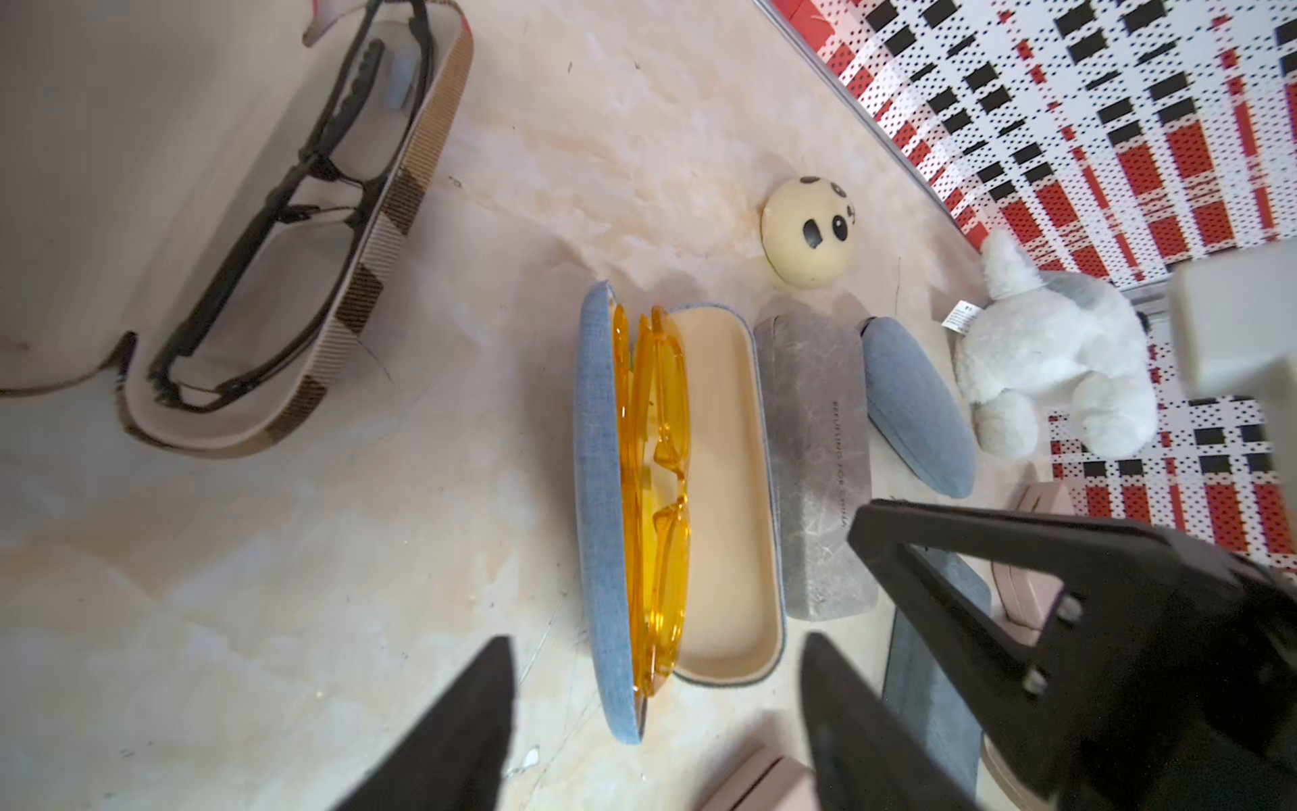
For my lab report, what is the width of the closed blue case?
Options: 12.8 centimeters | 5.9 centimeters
5.9 centimeters
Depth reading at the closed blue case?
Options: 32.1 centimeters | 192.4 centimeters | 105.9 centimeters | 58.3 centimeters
32.1 centimeters
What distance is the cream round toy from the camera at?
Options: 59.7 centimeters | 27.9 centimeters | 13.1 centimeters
27.9 centimeters
